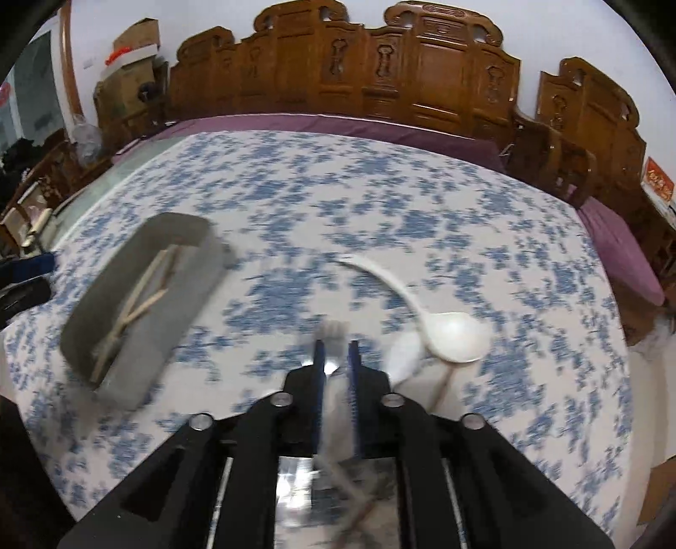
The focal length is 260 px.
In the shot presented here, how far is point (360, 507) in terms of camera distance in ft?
0.414

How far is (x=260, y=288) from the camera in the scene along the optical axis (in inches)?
10.01

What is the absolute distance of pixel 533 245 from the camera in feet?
1.000

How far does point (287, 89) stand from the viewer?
1065mm

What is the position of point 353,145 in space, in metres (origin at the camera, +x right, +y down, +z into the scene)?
(0.033, -0.272, 0.501)

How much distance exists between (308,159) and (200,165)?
0.244 m

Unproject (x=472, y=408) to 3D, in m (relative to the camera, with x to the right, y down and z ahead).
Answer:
(0.111, 0.108, 0.173)

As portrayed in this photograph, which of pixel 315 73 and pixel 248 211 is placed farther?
pixel 315 73

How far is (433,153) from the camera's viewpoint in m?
0.485

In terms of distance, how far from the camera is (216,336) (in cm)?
21.7

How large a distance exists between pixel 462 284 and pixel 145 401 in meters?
0.338

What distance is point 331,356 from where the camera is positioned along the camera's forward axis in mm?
208

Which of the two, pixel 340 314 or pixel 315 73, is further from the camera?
pixel 315 73

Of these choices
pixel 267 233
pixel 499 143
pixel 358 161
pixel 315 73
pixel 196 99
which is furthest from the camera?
pixel 196 99

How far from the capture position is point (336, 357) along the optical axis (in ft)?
0.680

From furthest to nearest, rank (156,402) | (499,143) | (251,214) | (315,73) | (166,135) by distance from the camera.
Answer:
(166,135)
(315,73)
(499,143)
(251,214)
(156,402)

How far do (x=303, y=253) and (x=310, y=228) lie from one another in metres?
0.043

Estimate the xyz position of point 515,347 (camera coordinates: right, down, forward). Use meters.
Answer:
(0.174, 0.070, 0.205)

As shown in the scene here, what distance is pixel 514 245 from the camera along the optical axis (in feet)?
0.989

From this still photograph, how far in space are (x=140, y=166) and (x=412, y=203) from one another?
2.381ft

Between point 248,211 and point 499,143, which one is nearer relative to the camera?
point 248,211

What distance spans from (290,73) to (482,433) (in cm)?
145.6

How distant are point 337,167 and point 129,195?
18.02 inches
